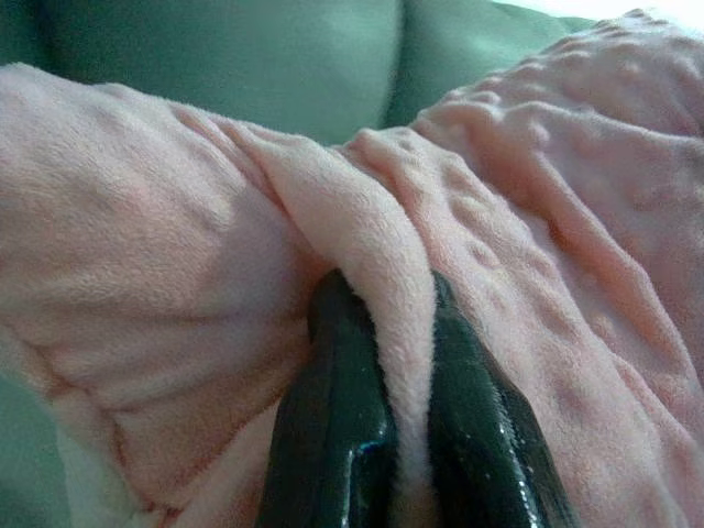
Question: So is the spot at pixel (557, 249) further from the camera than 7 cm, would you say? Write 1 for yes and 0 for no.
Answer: 1

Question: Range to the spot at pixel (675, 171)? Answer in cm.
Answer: ~15.2 cm

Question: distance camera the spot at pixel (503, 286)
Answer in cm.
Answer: ~11.1 cm

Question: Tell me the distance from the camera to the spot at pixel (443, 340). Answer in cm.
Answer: ~6.7 cm

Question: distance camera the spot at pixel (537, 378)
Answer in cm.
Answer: ~9.6 cm

